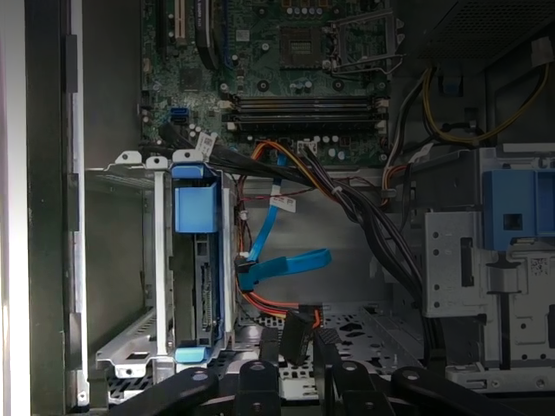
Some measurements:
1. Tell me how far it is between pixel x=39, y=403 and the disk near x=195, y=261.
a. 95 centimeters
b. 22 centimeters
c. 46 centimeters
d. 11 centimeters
d
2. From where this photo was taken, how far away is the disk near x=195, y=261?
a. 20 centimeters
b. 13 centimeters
a
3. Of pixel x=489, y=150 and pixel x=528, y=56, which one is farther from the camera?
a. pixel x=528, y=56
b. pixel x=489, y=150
a
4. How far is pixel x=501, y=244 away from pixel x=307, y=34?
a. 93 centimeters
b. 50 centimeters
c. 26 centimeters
c
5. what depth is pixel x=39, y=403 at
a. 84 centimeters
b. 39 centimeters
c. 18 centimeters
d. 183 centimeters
c
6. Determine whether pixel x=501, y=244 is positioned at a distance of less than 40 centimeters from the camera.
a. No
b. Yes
b
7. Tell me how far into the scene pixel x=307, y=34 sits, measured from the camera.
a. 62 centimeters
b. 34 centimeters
b
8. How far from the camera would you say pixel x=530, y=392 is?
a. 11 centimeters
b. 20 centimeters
b
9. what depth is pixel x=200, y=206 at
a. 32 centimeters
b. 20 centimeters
b
